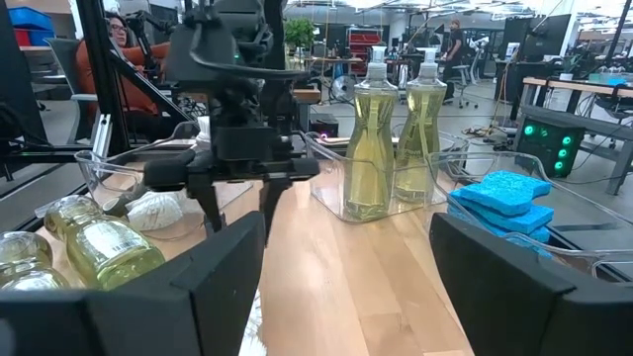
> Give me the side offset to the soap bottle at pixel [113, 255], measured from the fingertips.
Probably 198mm to the left.
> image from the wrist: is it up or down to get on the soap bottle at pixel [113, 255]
Direction: down.
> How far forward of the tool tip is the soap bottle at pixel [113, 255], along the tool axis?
152mm from the fingertips.
